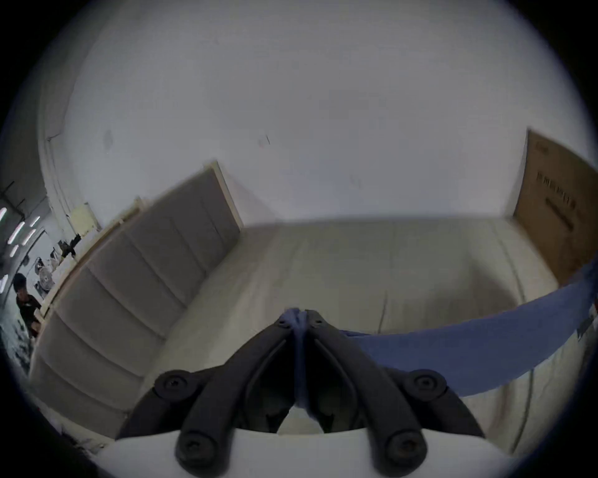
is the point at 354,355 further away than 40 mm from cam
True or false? true
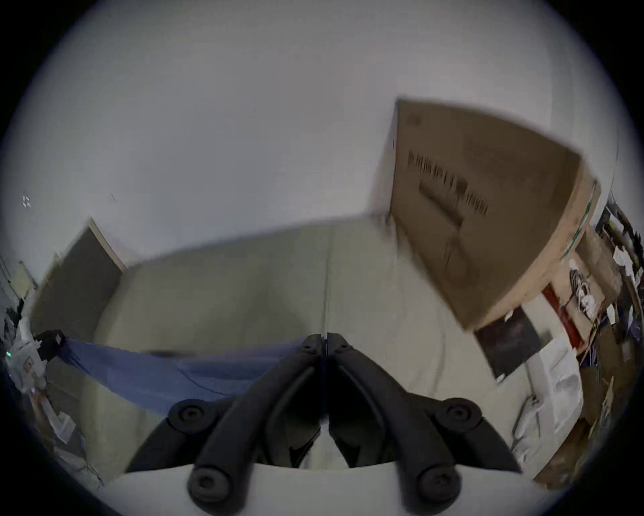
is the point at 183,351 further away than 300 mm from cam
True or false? true
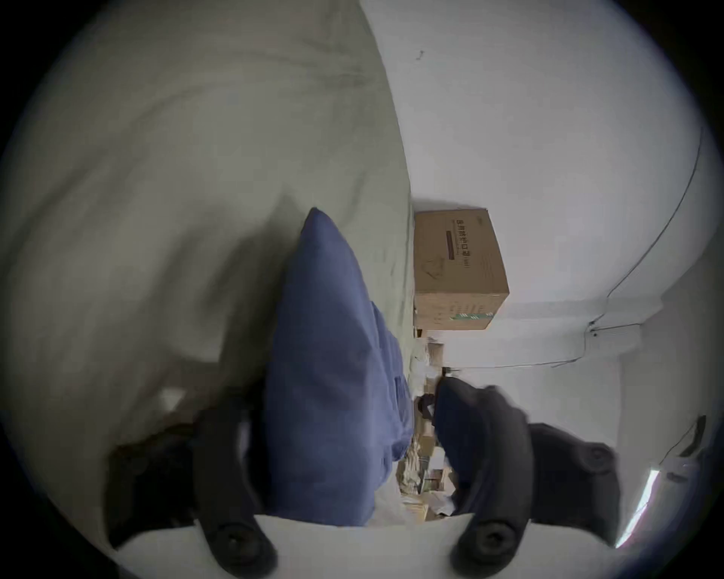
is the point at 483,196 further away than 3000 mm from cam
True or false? false
